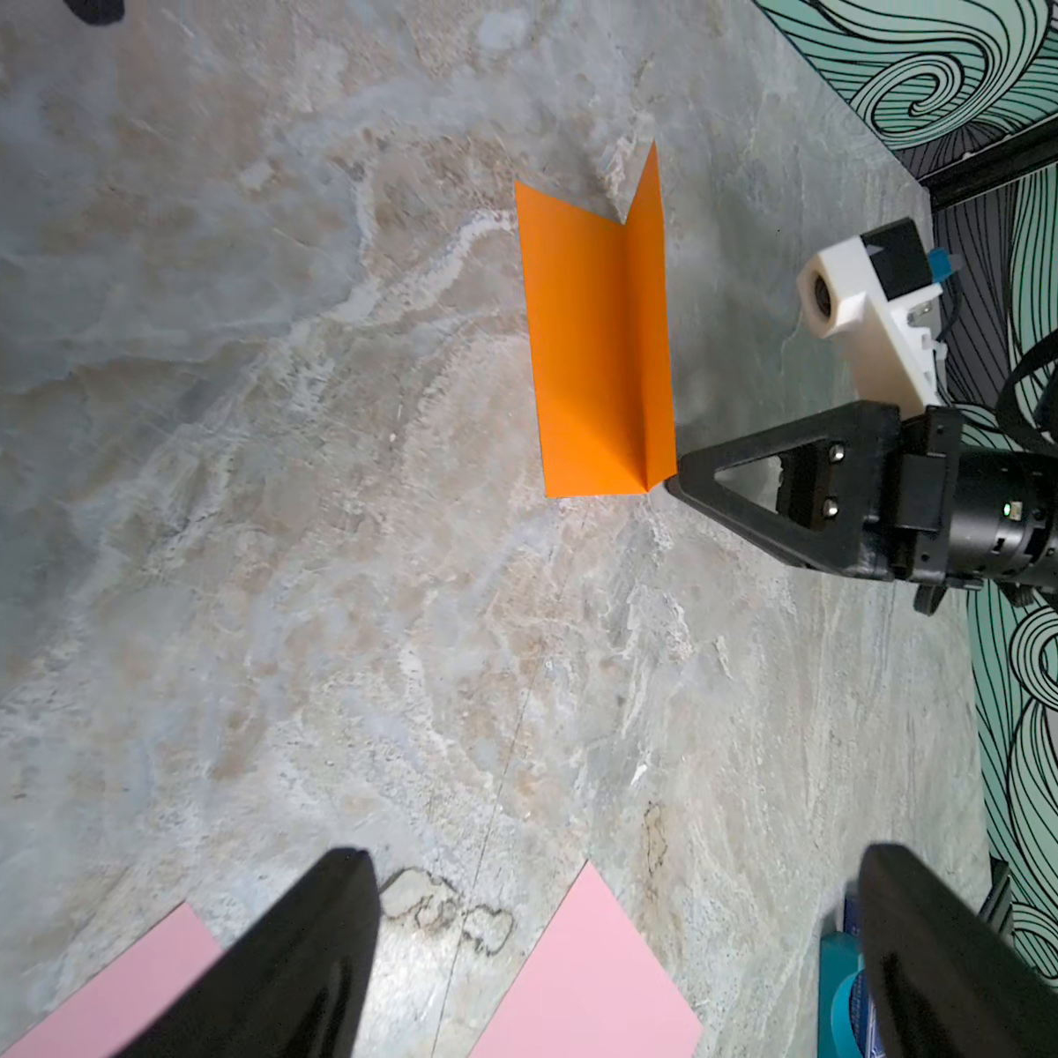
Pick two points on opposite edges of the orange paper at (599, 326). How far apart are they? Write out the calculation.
Physical size: about 12.0 cm
Edges: (590, 213), (614, 494)
Size in the image = sqrt((614 - 590)^2 + (494 - 213)^2) = 282 px
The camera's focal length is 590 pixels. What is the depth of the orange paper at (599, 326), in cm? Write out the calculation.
Distance from the camera = focal length * physical size / size in the image = 590 * 12.0 / 282 = 25.1 cm
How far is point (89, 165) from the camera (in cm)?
14.6
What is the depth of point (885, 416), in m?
0.249
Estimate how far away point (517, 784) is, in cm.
22.0
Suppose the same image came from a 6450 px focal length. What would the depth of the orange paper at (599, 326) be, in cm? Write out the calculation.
Distance from the camera = focal length * physical size / size in the image = 6450 * 12.0 / 282 = 274.5 cm
